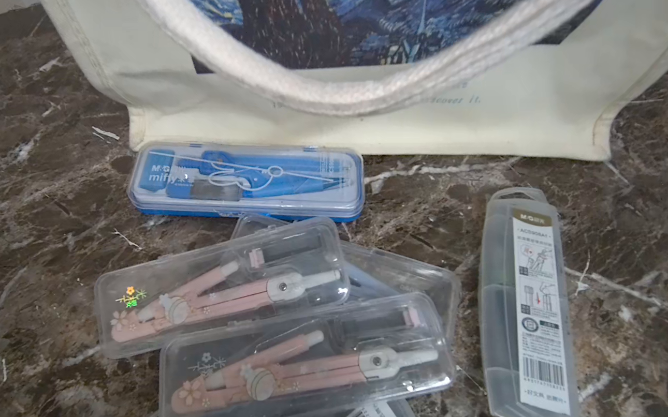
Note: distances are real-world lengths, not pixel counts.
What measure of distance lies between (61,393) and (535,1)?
26.0 cm

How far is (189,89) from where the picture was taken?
21.7 cm

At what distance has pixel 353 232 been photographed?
236 millimetres

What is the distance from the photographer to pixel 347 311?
176 millimetres

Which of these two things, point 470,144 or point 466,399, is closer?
point 466,399

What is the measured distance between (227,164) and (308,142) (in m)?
0.061

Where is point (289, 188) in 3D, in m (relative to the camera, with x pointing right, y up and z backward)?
(-0.031, 0.012, -0.232)

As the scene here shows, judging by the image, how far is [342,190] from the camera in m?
0.235

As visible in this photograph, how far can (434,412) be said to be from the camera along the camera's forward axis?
18.5 centimetres

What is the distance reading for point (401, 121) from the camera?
25.5 cm

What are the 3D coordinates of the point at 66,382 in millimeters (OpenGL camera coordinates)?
(-149, -90, -172)

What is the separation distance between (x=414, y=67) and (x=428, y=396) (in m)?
0.157

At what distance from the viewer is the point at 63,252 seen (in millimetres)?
209

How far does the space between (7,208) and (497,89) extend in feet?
1.126

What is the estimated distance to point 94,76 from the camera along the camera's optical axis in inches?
7.83

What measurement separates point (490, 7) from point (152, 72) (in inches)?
7.70

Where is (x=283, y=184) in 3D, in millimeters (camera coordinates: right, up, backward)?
(-35, 14, -233)

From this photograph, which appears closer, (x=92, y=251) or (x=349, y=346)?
(x=349, y=346)

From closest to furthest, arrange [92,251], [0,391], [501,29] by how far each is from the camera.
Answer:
1. [501,29]
2. [0,391]
3. [92,251]

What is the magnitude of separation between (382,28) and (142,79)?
0.143 m

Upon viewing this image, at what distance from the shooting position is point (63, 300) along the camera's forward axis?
19.4cm

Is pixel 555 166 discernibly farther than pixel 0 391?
Yes

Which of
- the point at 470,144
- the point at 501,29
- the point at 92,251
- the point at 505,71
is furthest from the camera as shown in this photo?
the point at 470,144
